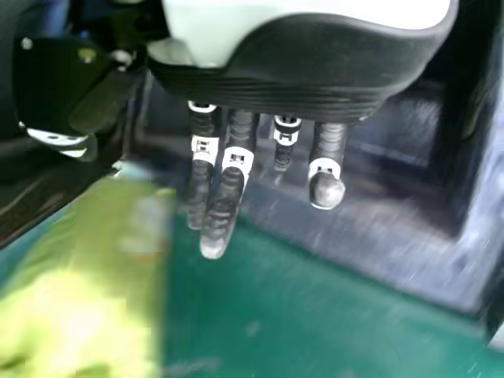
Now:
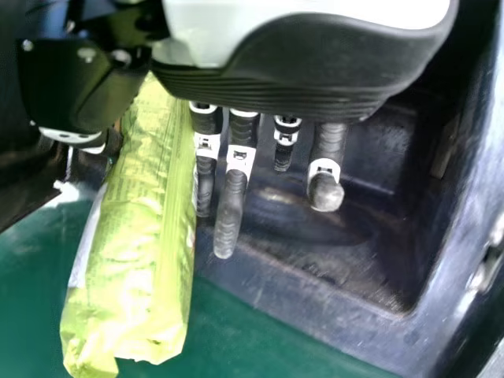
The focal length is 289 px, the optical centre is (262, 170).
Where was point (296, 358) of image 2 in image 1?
[355, 295]
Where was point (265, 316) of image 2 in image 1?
[324, 261]
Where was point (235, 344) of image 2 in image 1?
[299, 284]
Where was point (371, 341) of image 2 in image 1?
[422, 272]
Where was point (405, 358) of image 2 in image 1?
[455, 288]
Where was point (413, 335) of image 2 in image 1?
[459, 263]
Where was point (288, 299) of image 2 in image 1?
[345, 240]
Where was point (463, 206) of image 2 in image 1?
[490, 139]
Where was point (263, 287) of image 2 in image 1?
[321, 231]
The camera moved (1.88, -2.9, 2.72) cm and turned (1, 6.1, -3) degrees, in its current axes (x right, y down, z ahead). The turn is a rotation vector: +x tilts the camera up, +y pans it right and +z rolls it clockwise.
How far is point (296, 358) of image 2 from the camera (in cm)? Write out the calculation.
In image 1: (355, 295)
Lens distortion: too large to triangulate
Estimated depth ≈ 16.4 cm
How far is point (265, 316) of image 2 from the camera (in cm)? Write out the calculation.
In image 1: (324, 261)
Lens distortion: too large to triangulate
Estimated depth ≈ 19.5 cm
